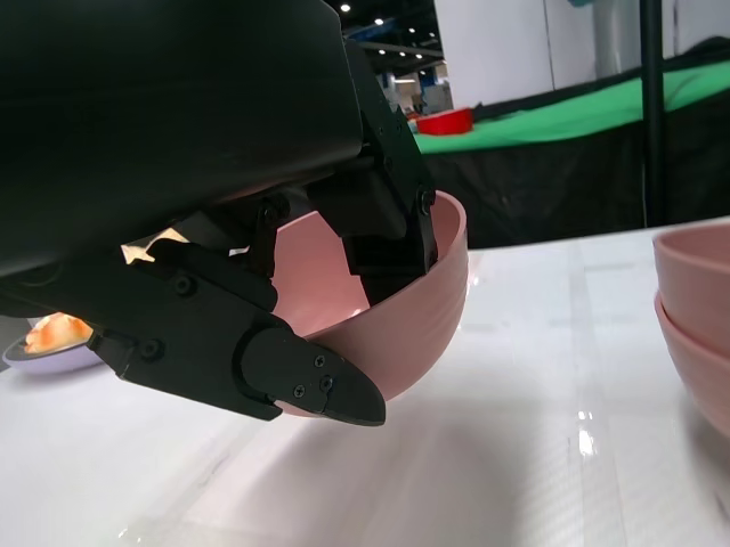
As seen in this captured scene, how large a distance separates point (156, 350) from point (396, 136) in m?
0.073

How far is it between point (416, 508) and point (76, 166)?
0.155 meters

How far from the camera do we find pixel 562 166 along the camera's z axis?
2.162 ft

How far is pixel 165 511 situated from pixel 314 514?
2.79 inches

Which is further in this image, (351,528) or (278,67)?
(351,528)

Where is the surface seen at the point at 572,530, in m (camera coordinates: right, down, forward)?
(0.062, 0.080, 0.139)

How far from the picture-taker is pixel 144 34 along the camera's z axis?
5.7 cm

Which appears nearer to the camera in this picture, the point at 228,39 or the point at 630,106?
the point at 228,39

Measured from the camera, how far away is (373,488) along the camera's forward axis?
0.177 metres

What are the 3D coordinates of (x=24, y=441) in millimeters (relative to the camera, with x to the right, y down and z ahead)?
(-224, 109, 290)

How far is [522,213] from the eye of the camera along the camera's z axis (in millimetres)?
704

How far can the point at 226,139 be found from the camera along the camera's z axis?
2.59 inches

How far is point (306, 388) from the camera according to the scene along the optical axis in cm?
11.1

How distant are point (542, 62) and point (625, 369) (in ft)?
5.728

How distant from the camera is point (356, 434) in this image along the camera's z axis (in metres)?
0.214

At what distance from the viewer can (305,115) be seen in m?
0.076

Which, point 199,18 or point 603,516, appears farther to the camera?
point 603,516

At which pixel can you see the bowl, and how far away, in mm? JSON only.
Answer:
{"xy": [422, 309], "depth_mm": 140}
